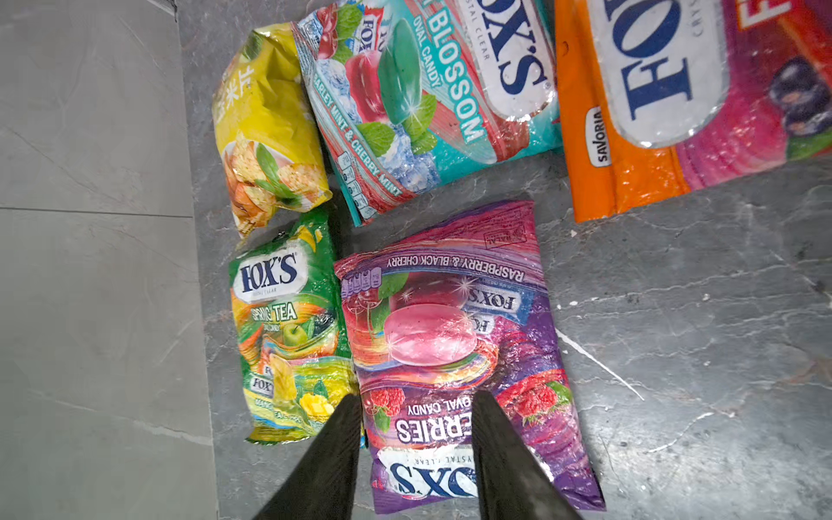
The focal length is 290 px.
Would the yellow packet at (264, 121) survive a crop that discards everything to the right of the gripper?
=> yes
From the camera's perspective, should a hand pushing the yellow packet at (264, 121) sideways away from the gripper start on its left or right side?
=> right
